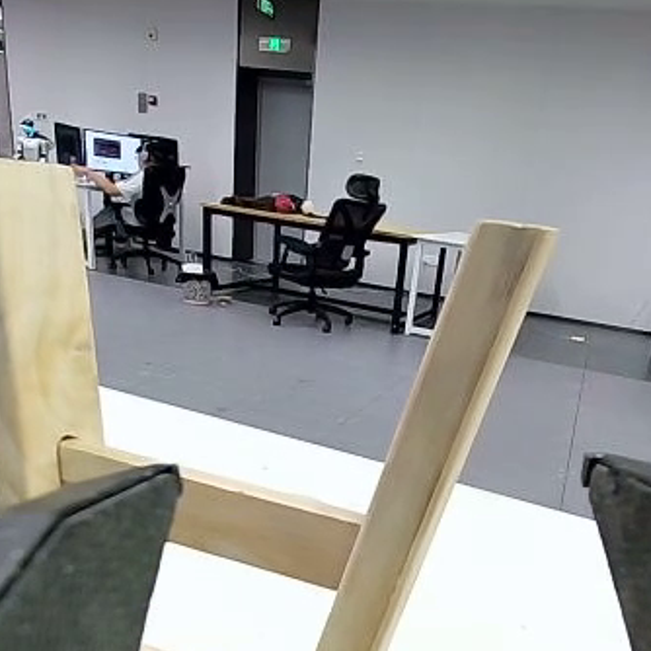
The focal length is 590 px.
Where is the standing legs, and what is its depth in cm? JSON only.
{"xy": [418, 517], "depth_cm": 15.5}
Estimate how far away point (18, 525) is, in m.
0.067
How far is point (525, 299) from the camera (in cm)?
14.0
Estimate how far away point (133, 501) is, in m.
0.082
